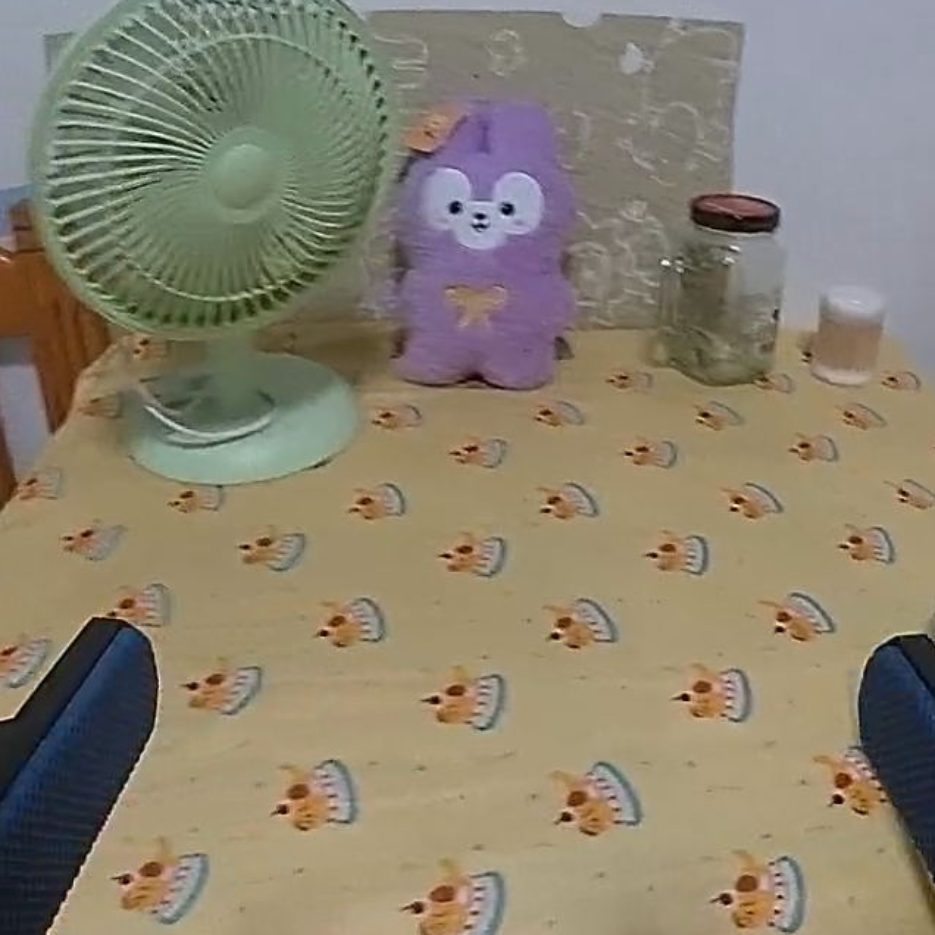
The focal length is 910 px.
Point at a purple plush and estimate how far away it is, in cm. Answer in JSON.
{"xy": [488, 202], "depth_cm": 67.8}
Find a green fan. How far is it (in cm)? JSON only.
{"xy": [210, 155], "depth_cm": 44.4}
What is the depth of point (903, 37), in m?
0.716
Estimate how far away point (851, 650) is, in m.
0.430
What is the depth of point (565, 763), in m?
0.370
